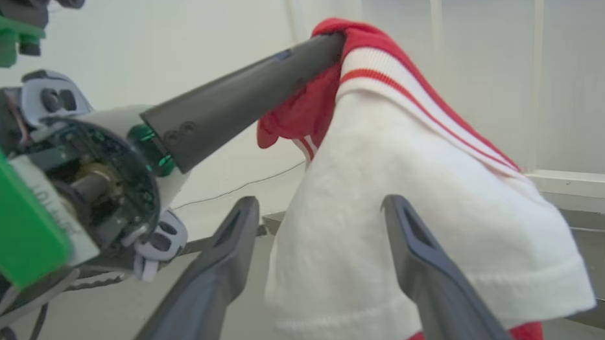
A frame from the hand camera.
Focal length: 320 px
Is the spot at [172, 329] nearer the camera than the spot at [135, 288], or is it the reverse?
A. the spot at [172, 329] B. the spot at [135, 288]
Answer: A
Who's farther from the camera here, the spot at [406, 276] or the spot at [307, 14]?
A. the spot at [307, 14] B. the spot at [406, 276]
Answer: A
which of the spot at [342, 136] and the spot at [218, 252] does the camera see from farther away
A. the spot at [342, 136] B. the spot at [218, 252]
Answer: A
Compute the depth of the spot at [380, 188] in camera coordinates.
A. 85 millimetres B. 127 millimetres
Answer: B
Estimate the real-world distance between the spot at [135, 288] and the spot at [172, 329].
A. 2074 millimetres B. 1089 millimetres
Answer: B
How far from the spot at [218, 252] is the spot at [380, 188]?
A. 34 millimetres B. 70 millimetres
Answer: B
